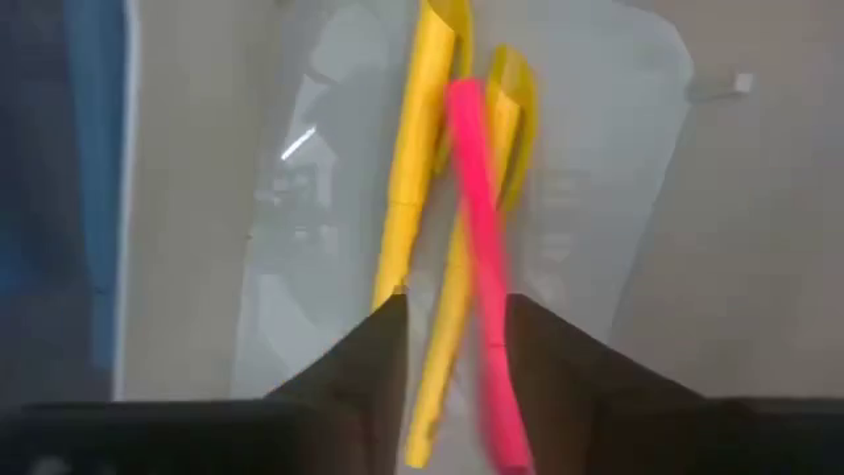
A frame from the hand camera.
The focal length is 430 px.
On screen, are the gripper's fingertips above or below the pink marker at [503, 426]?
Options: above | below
above
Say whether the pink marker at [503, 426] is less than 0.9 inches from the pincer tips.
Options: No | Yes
No
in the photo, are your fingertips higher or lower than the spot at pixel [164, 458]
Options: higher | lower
higher
